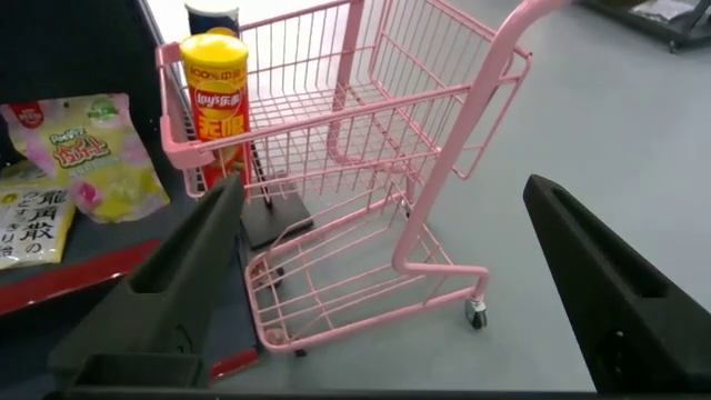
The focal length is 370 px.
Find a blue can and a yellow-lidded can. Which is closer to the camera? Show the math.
Blue can: at (208, 23), depth ≈ 48.8 cm
Yellow-lidded can: at (216, 53), depth ≈ 37.8 cm
Comparison: 37.8 < 48.8
Closer to the camera: yellow-lidded can
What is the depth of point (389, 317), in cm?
94.2
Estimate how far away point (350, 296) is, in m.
1.014
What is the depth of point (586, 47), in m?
2.196
